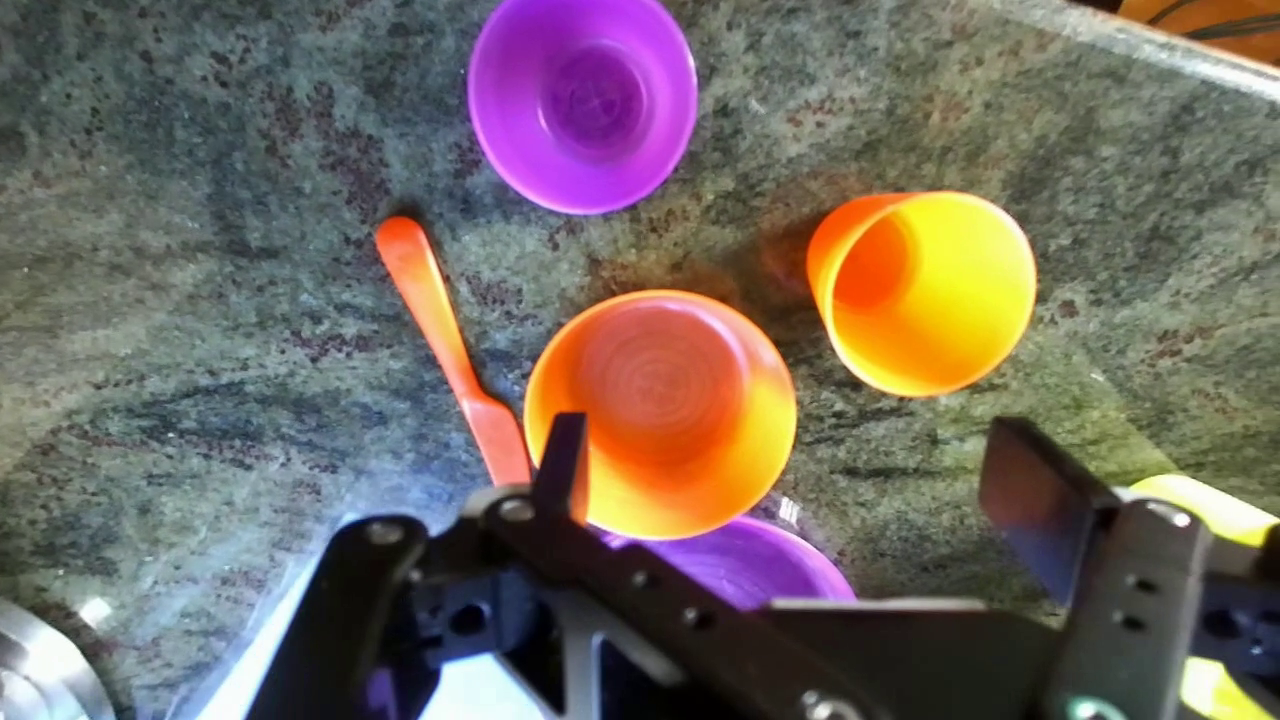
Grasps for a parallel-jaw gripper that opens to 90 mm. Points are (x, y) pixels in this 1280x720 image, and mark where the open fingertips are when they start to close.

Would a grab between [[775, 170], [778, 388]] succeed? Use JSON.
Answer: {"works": false, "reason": "slips"}

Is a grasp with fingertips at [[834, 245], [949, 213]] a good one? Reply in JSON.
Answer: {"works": false, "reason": "too_narrow"}

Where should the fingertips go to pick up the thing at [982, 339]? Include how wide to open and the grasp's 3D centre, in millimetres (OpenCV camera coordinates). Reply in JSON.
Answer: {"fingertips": [[835, 372], [973, 181]], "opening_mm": 90, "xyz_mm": [102, -33, 293]}

